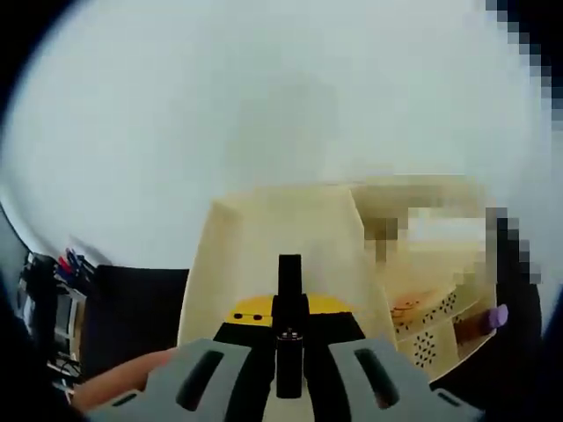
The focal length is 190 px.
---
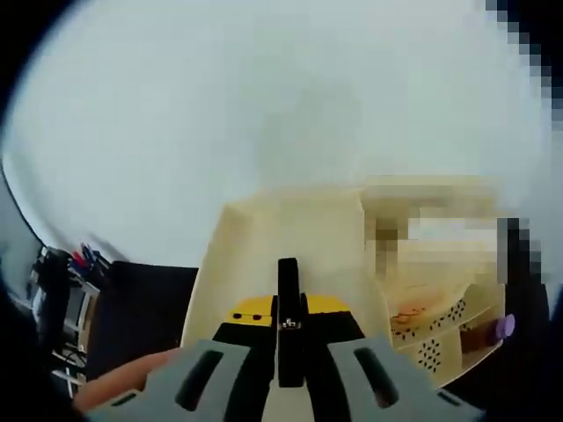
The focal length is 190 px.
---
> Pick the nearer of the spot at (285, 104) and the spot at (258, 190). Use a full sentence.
Between the spot at (285, 104) and the spot at (258, 190), the one more in the foreground is the spot at (285, 104).
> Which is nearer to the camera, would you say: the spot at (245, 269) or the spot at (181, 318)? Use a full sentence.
Of the spot at (245, 269) and the spot at (181, 318), nearest the camera position is the spot at (245, 269).
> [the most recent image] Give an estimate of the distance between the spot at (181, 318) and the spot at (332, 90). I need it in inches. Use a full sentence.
Measured point to point, the spot at (181, 318) and the spot at (332, 90) are 13.8in apart.
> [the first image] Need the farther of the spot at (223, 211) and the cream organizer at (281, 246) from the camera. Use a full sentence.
Of the spot at (223, 211) and the cream organizer at (281, 246), the more distant from the viewpoint is the spot at (223, 211).
